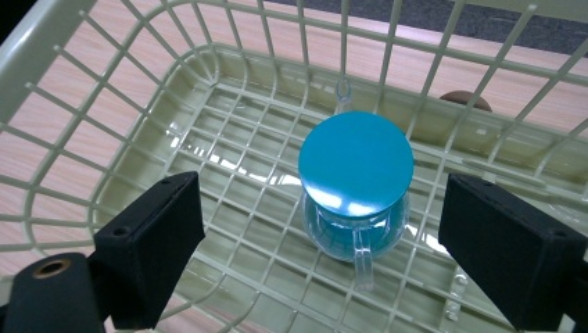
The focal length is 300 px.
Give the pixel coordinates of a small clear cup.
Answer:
[357,229]

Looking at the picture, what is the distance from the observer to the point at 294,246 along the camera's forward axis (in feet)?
0.755

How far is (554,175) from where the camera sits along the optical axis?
212 millimetres

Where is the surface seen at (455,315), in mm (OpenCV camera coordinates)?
(102, 94, 188)

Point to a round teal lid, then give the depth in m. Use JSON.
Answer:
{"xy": [355, 165], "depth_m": 0.112}

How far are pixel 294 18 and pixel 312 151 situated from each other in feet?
0.398

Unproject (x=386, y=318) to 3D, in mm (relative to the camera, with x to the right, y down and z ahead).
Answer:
(64, 106, 208)

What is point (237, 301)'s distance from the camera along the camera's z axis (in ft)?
0.774

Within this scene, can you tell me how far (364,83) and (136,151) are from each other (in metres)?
0.197

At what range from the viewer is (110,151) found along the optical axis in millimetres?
318

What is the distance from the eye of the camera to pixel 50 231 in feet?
0.986

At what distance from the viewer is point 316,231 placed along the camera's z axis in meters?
0.167

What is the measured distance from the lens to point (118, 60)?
217mm

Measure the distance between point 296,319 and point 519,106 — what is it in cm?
25.7

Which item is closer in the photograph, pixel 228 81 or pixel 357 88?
pixel 357 88

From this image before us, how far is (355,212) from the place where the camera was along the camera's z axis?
4.17 inches

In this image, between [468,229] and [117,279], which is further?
[468,229]

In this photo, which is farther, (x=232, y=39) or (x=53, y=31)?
(x=232, y=39)

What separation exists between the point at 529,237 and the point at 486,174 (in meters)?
0.171
